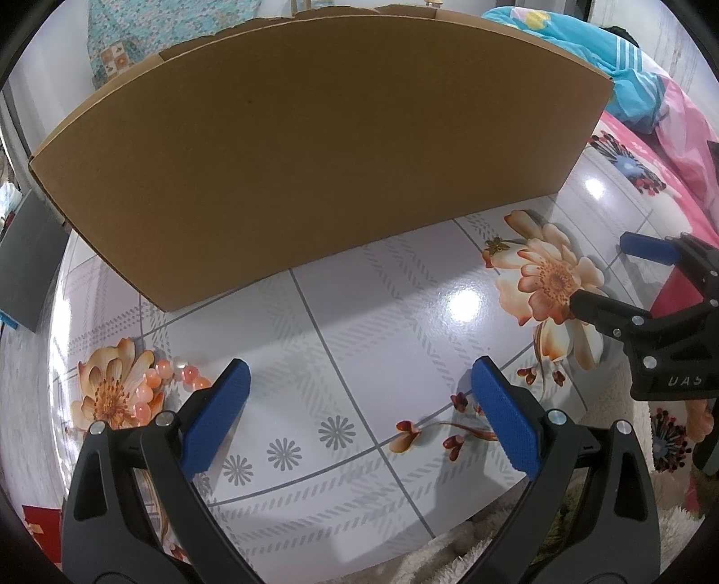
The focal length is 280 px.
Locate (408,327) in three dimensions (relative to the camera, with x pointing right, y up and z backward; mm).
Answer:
(22, -19, -126)

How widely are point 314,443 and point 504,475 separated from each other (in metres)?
0.085

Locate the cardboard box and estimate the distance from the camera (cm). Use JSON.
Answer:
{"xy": [315, 148], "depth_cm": 8.4}

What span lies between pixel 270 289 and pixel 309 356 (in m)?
0.041

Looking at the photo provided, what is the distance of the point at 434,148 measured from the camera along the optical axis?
0.102 m

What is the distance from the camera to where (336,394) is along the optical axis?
11.1 centimetres

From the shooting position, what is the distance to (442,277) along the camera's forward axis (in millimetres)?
139

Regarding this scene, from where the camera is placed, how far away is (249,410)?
105 mm

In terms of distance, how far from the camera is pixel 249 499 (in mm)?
85

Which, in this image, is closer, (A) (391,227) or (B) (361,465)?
(B) (361,465)

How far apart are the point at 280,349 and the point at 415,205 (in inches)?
3.76

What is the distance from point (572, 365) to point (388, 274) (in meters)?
0.114

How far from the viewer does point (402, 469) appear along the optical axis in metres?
0.094

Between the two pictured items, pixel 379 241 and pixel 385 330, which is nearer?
pixel 385 330

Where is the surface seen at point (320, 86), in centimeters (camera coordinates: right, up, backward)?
(-1.2, 5.7, -6.4)

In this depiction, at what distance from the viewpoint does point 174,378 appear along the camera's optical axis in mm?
110

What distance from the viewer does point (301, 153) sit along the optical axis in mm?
83

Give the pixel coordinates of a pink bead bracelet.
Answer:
(173, 382)
